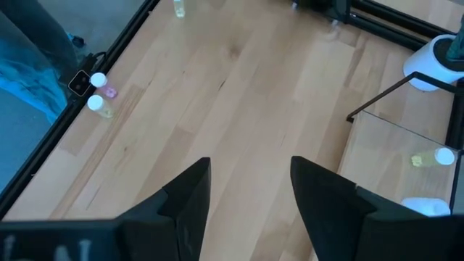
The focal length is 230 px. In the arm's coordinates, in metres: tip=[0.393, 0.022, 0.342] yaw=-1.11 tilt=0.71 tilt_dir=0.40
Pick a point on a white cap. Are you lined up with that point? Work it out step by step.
White cap: pixel (445, 158)
Going straight down, the gripper lands at: (227, 202)
Error right in the image ≈ 0.343 m
Error up in the image ≈ 0.061 m
Image right, in the arm's axes = (cos(yaw), sin(yaw)) = (cos(-1.11), sin(-1.11)) = (0.445, -0.896)
Image up, in the arm's axes = (-sin(yaw), cos(yaw)) = (0.896, 0.445)
Move = error right * image right + error up * image up = 0.343 * (0.445, -0.896) + 0.061 * (0.896, 0.445) = (0.207, -0.280) m
Goal = tip + move = (0.393, 0.022) + (0.207, -0.280) = (0.600, -0.258) m
Distance to move = sqrt(0.207^2 + (-0.280)^2) = 0.348 m
Lined up (within 0.02 m)? 0.348 >= 0.02, so no
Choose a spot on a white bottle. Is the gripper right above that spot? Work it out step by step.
White bottle: pixel (97, 104)
Going straight down, the gripper lands at: (227, 202)
Error right in the image ≈ -0.237 m
Error up in the image ≈ 0.163 m
Image right, in the arm's axes = (cos(yaw), sin(yaw)) = (cos(-1.11), sin(-1.11)) = (0.445, -0.896)
Image up, in the arm's axes = (-sin(yaw), cos(yaw)) = (0.896, 0.445)
Move = error right * image right + error up * image up = -0.237 * (0.445, -0.896) + 0.163 * (0.896, 0.445) = (0.041, 0.285) m
Goal = tip + move = (0.393, 0.022) + (0.041, 0.285) = (0.434, 0.307) m
Distance to move = sqrt(0.041^2 + 0.285^2) = 0.288 m
Lined up (within 0.02 m)? 0.288 >= 0.02, so no
